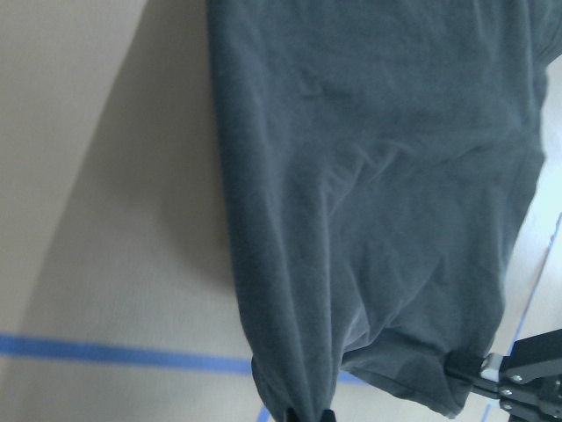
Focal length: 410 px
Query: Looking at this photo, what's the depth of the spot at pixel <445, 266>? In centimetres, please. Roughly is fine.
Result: It's 35 centimetres away.
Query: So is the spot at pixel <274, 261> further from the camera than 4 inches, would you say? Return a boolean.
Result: true
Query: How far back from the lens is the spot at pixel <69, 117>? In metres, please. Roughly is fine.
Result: Around 0.18 metres.
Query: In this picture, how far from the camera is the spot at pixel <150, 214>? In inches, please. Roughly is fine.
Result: Approximately 8 inches.
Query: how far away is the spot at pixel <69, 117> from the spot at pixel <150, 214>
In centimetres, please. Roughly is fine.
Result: 6 centimetres or so.
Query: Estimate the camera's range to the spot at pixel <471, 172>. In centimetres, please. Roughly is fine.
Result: Its depth is about 37 centimetres.
